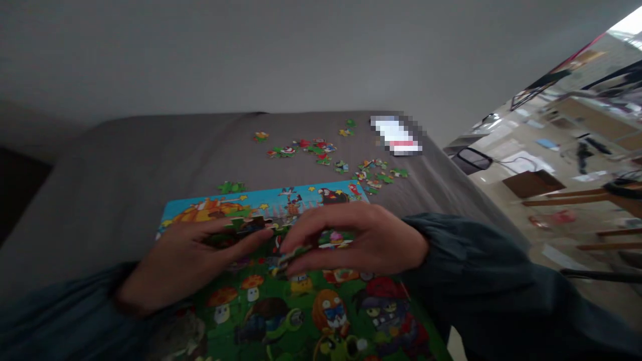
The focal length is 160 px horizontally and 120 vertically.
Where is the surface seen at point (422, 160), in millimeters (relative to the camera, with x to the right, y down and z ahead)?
(219, -64, 363)

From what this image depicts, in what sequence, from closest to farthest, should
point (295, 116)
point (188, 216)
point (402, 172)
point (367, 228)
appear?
point (367, 228) → point (188, 216) → point (402, 172) → point (295, 116)

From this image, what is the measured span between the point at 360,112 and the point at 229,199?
419 millimetres

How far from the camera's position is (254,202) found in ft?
0.815

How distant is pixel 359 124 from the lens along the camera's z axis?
0.402 metres

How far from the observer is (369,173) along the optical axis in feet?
1.043

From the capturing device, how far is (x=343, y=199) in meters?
0.273

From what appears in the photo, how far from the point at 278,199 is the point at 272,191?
0.065 feet

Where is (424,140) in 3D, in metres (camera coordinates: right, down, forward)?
(0.248, -0.139, 0.406)

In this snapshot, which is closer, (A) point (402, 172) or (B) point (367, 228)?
(B) point (367, 228)

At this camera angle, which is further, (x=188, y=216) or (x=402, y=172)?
(x=402, y=172)

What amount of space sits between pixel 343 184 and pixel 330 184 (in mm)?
25

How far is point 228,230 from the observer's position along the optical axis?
0.155 m

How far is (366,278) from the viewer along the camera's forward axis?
0.206 meters

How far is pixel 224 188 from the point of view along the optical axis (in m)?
0.259

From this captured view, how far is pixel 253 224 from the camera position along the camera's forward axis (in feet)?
0.522

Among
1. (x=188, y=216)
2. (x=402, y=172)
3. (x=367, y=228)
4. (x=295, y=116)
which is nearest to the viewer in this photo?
(x=367, y=228)

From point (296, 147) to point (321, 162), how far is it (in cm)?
6.8

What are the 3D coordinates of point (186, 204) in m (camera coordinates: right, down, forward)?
(-0.202, 0.045, 0.233)

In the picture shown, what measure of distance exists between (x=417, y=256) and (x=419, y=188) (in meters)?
0.226

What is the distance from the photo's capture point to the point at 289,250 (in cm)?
10.9

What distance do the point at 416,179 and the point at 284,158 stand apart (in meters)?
0.270
